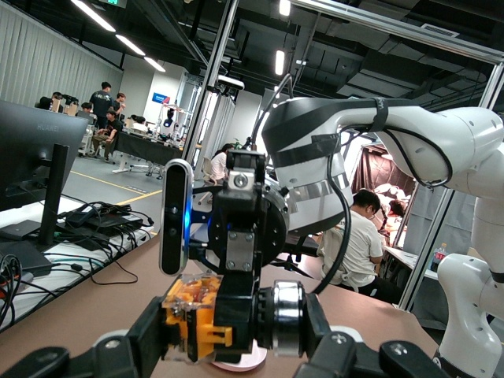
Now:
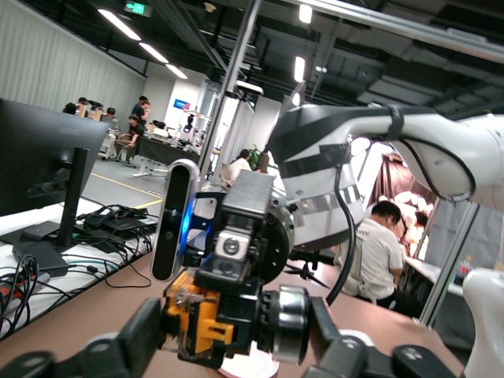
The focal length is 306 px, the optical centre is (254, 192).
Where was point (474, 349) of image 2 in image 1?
[447, 328]
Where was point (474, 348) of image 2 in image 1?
[447, 327]
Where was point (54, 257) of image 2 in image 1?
[37, 257]
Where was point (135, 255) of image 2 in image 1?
[119, 252]
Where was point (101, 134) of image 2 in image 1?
[81, 130]
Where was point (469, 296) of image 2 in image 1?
[444, 280]
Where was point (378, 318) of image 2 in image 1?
[360, 305]
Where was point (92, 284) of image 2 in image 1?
[77, 282]
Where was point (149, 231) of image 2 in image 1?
[133, 228]
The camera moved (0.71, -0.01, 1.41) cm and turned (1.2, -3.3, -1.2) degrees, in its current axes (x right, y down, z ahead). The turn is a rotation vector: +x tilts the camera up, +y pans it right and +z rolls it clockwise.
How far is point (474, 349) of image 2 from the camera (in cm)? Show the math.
Match in image 1: (447, 328)
Lens distortion: small
With the camera's turn undone = (447, 328) rotated by (-1.2, 3.3, 1.2) degrees = (472, 346)
Disparity in y = 346 - 349 = -3 px, too small to triangulate
Estimated depth: about 70.6 cm
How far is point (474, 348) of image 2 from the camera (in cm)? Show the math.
Match in image 1: (447, 327)
Lens distortion: small
With the camera's turn undone = (447, 327) rotated by (-1.2, 3.3, 1.2) degrees = (472, 345)
Disparity in y = 345 - 348 = -3 px, too small to triangulate
Estimated depth: about 70.7 cm
